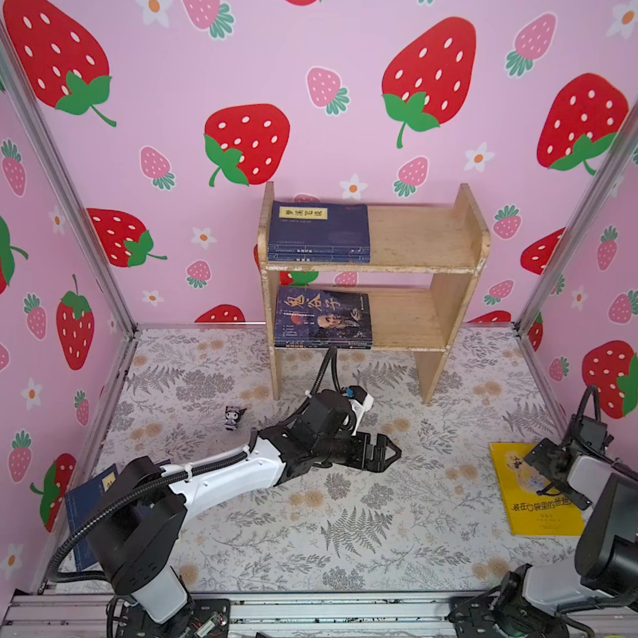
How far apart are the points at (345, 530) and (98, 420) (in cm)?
70.0
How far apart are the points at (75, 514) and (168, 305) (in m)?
0.610
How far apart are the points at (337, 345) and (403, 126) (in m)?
0.476
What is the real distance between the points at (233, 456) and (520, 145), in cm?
88.8
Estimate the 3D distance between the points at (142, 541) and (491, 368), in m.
1.004
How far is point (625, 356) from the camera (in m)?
0.879
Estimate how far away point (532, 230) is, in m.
1.049
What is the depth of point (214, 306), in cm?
124.2
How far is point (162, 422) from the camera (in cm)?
103.3
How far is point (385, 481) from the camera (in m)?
0.935
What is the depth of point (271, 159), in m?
0.913
